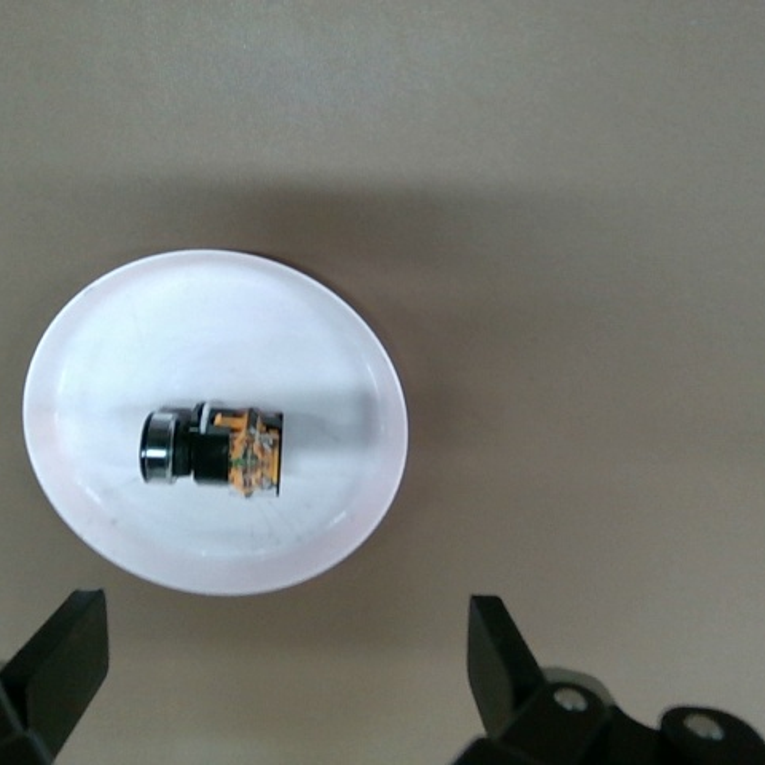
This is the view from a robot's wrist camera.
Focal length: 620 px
camera-to-plate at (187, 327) distance - 295 millimetres
TCP correction for the plate - 58 millimetres left, 71 millimetres up
